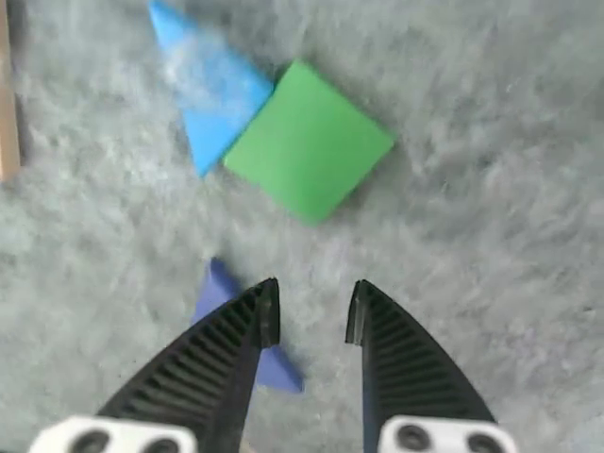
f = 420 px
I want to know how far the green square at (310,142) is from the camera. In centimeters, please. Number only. 12.0
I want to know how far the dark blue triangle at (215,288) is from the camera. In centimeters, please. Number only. 14.6
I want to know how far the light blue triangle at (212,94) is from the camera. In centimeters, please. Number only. 10.8
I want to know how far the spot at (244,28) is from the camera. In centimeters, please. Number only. 11.2
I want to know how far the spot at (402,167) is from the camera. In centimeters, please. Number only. 13.1
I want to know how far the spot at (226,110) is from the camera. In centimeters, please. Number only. 11.1
